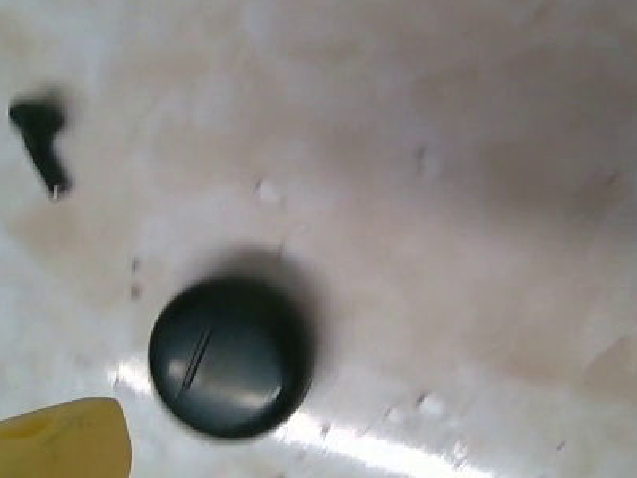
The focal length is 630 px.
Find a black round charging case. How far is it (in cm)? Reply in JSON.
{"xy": [231, 354], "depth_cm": 18.0}
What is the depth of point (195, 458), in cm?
20.0
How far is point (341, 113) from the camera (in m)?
0.191
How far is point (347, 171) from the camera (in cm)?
19.1
